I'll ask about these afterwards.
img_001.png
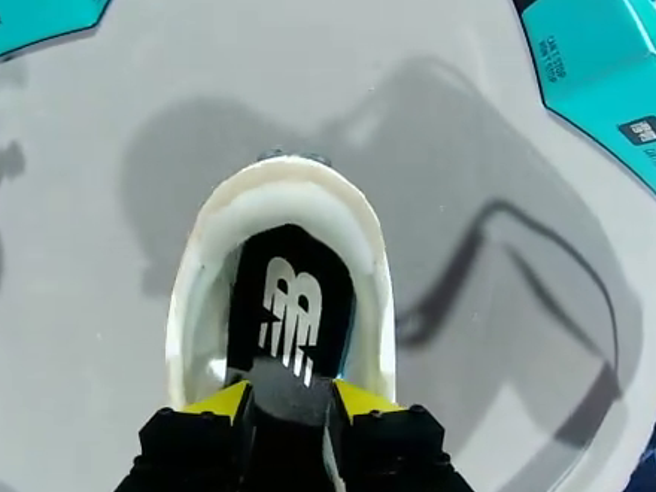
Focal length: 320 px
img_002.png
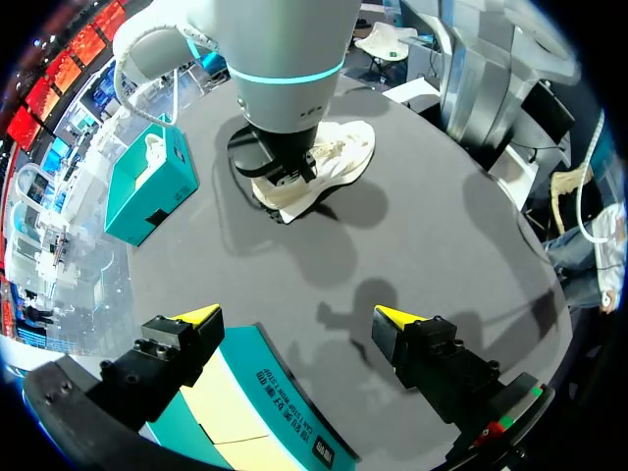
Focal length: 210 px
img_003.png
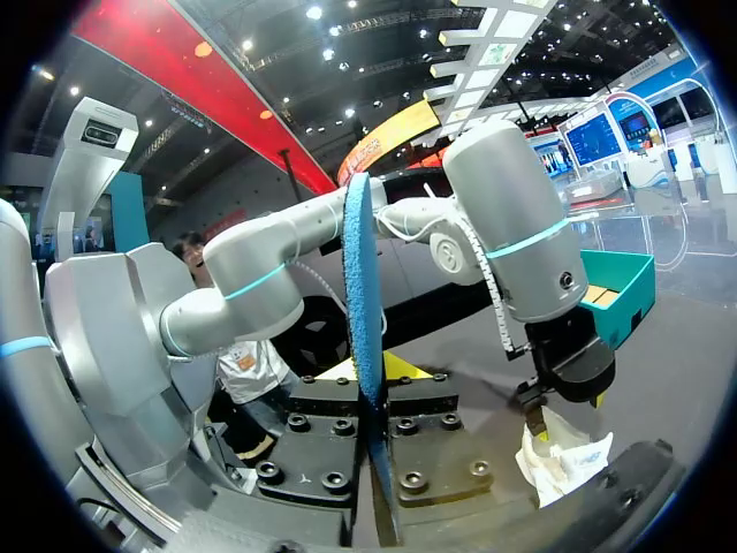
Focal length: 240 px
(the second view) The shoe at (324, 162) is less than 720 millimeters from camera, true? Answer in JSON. {"answer": true}
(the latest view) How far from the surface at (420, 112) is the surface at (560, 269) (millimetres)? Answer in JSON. {"answer_mm": 7027}
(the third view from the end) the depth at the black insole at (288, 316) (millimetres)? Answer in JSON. {"answer_mm": 140}
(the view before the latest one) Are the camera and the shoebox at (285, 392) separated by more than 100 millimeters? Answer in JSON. {"answer": true}
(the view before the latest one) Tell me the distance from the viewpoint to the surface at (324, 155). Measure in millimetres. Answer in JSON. {"answer_mm": 338}
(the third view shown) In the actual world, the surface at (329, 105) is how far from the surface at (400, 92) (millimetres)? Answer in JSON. {"answer_mm": 1921}
